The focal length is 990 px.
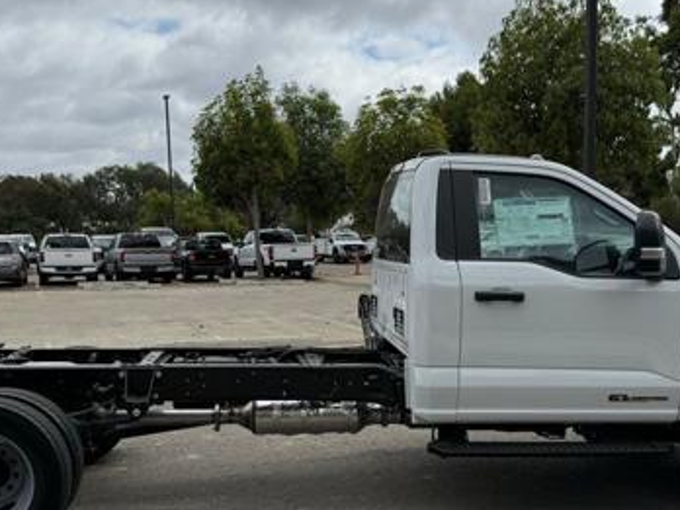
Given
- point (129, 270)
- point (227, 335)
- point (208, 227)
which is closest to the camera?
point (227, 335)

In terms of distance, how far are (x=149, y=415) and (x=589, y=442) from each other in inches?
99.2

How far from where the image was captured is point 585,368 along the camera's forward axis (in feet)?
17.1

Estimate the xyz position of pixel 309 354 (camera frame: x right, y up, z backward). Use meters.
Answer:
(-0.19, -0.63, -6.27)

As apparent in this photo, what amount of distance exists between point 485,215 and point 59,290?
25120mm

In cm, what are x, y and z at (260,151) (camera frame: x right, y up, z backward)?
(-274, 357, -3472)

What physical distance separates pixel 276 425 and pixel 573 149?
1490 centimetres

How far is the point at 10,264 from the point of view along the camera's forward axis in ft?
100

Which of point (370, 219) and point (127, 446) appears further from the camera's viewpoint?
point (370, 219)

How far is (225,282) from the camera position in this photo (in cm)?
3260

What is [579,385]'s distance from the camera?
520 cm

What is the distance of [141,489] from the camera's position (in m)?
6.28

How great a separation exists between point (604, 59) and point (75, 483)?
16.1 m

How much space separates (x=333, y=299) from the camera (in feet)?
73.6

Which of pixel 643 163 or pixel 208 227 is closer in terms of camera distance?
pixel 643 163

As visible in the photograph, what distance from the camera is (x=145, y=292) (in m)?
27.0

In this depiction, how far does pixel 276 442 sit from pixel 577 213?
3.35 metres

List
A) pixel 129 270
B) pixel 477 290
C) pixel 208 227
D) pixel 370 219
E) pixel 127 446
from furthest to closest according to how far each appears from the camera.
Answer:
pixel 208 227, pixel 370 219, pixel 129 270, pixel 127 446, pixel 477 290

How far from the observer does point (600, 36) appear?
1952cm

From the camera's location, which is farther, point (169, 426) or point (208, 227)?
point (208, 227)

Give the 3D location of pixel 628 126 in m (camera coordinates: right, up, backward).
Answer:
(5.43, 2.42, -18.83)

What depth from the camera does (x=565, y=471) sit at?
6621mm

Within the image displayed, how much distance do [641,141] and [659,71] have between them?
2248 mm
